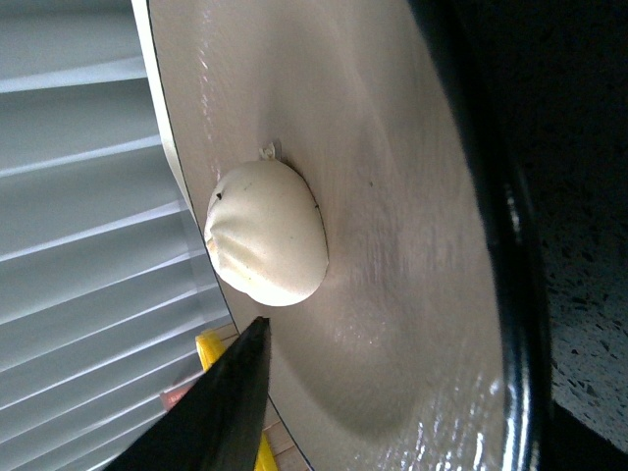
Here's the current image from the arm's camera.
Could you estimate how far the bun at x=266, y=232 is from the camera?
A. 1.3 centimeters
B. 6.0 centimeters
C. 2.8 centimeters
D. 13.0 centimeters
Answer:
D
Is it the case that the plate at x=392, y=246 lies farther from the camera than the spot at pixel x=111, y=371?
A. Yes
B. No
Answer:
B
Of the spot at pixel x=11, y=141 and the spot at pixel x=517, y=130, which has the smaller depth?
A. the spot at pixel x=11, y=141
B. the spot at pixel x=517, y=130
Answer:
B
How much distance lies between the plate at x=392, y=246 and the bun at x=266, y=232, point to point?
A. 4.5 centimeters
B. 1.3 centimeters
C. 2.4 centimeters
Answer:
A
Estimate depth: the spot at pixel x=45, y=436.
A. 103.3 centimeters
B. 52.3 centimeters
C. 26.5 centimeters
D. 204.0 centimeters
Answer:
A
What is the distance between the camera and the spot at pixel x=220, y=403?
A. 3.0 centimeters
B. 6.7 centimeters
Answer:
B
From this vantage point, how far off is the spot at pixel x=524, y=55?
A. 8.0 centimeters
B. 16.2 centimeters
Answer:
A
